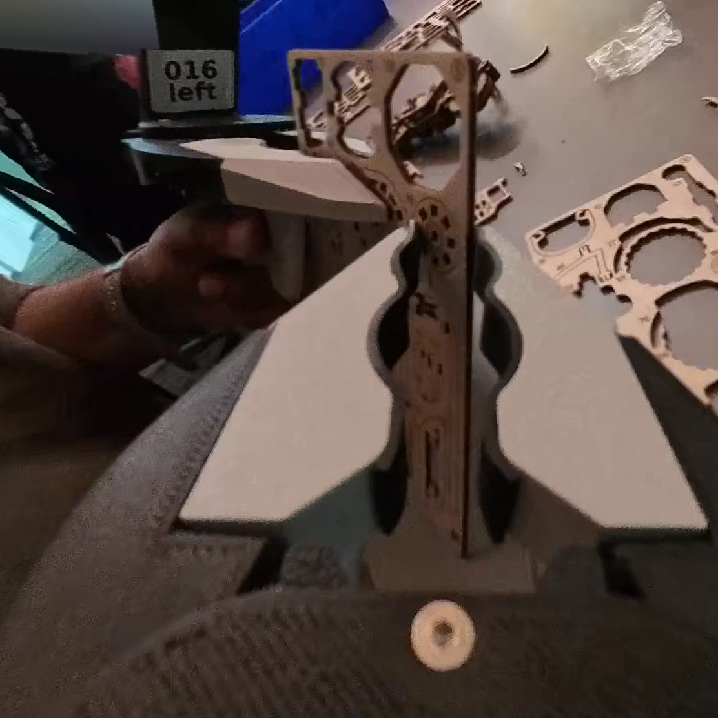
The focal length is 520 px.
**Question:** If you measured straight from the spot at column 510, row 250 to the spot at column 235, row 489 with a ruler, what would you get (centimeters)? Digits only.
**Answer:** 7.6

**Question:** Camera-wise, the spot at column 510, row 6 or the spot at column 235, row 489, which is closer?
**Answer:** spot at column 235, row 489

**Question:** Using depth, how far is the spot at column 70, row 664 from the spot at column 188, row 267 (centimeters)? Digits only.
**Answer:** 20.8

